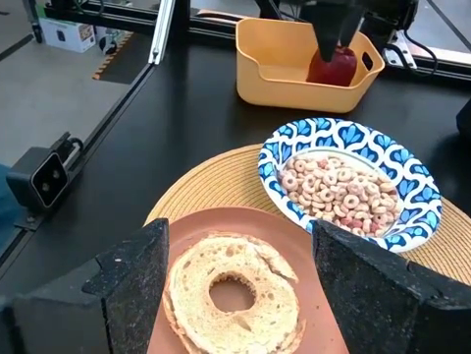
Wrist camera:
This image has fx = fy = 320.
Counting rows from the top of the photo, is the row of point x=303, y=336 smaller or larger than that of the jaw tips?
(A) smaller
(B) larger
B

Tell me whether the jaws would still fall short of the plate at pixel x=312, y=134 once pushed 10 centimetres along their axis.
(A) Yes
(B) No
A

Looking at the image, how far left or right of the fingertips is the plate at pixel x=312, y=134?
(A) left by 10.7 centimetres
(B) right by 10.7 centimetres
B

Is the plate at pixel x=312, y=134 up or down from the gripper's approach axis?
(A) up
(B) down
B

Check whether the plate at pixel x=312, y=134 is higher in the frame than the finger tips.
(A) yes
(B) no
A

